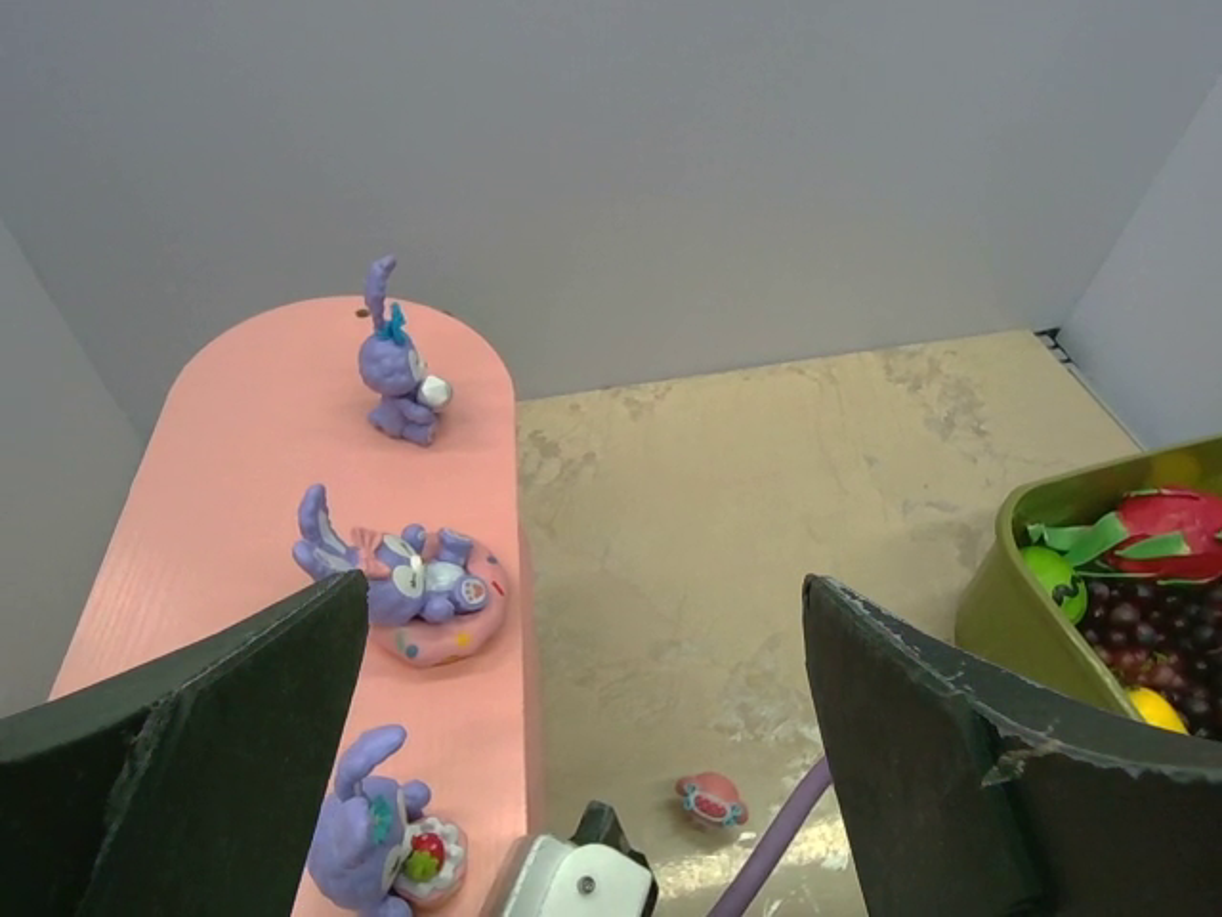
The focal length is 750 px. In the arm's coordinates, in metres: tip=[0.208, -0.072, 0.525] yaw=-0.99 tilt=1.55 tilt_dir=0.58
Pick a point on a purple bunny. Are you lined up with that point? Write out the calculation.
Purple bunny: pixel (413, 396)
Going straight down, the gripper lands at: (585, 843)
Offset right in the picture ≈ -0.089 m
Offset up in the picture ≈ 0.187 m
Picture right, in the arm's axes = (cos(yaw), sin(yaw)) = (cos(-0.99), sin(-0.99)) = (0.549, -0.836)
Picture up, in the arm's axes = (-sin(yaw), cos(yaw)) = (0.836, 0.549)
Move = offset right · picture right + offset up · picture up = -0.089 · (0.549, -0.836) + 0.187 · (0.836, 0.549) = (0.107, 0.177) m
Target = tip + move = (0.208, -0.072) + (0.107, 0.177) = (0.315, 0.105) m
Length of the move = √(0.107² + 0.177²) = 0.207 m
Lined up (within 0.02 m)? 0.207 ≥ 0.02, so no
